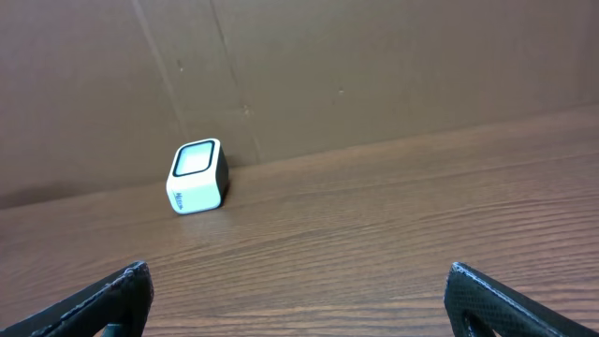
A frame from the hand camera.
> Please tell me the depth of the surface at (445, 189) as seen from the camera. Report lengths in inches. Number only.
16.7
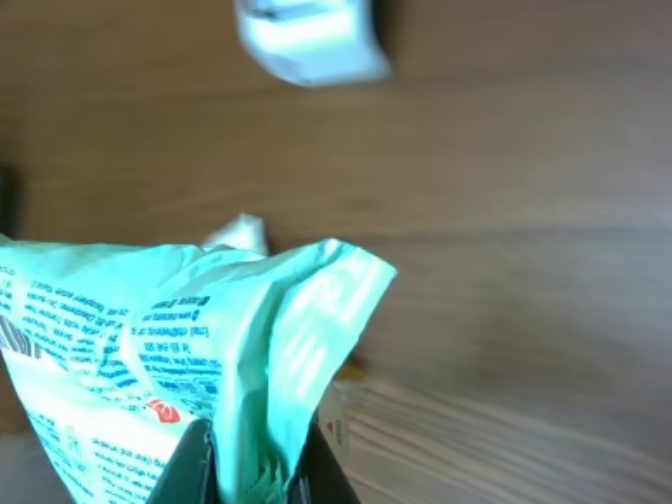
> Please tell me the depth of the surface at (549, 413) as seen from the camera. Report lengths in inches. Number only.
13.4
